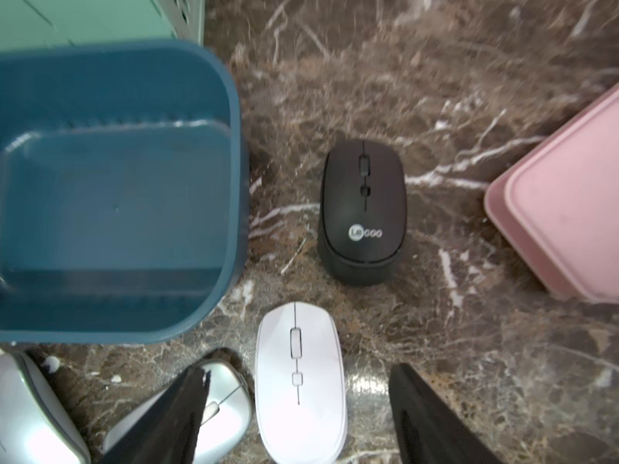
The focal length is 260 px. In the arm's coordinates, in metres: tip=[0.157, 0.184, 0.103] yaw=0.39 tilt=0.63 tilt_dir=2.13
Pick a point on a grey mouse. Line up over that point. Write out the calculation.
Grey mouse: at (19, 427)
Where the gripper would land: (309, 334)
Error right in the image ≈ -0.202 m
Error up in the image ≈ -0.064 m
Image right, in the arm's axes = (cos(yaw), sin(yaw)) = (cos(0.39), sin(0.39)) = (0.925, 0.380)
Image up, in the arm's axes = (-sin(yaw), cos(yaw)) = (-0.380, 0.925)
Move = error right × image right + error up × image up = -0.202 × (0.925, 0.380) + (-0.064) × (-0.380, 0.925) = (-0.163, -0.136) m
Target = tip + move = (0.157, 0.184) + (-0.163, -0.136) = (-0.006, 0.048) m
Distance to move = √((-0.163)² + (-0.136)²) = 0.212 m
Lined up already (within 0.02 m)? 0.212 ≥ 0.02, so no
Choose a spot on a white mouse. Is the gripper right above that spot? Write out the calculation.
White mouse: at (300, 382)
Where the gripper would land: (309, 334)
Error right in the image ≈ -0.005 m
Error up in the image ≈ -0.026 m
Image right, in the arm's axes = (cos(yaw), sin(yaw)) = (cos(0.39), sin(0.39)) = (0.925, 0.380)
Image up, in the arm's axes = (-sin(yaw), cos(yaw)) = (-0.380, 0.925)
Move = error right × image right + error up × image up = -0.005 × (0.925, 0.380) + (-0.026) × (-0.380, 0.925) = (0.005, -0.026) m
Target = tip + move = (0.157, 0.184) + (0.005, -0.026) = (0.162, 0.158) m
Distance to move = √(0.005² + (-0.026)²) = 0.026 m
Lined up (within 0.02 m)? 0.026 ≥ 0.02, so no
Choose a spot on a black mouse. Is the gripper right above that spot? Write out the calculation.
Black mouse: at (362, 190)
Where the gripper would land: (309, 334)
Error right in the image ≈ 0.035 m
Error up in the image ≈ 0.088 m
Image right, in the arm's axes = (cos(yaw), sin(yaw)) = (cos(0.39), sin(0.39)) = (0.925, 0.380)
Image up, in the arm's axes = (-sin(yaw), cos(yaw)) = (-0.380, 0.925)
Move = error right × image right + error up × image up = 0.035 × (0.925, 0.380) + 0.088 × (-0.380, 0.925) = (-0.001, 0.095) m
Target = tip + move = (0.157, 0.184) + (-0.001, 0.095) = (0.156, 0.279) m
Distance to move = √((-0.001)² + 0.095²) = 0.095 m
Lined up (within 0.02 m)? 0.095 ≥ 0.02, so no
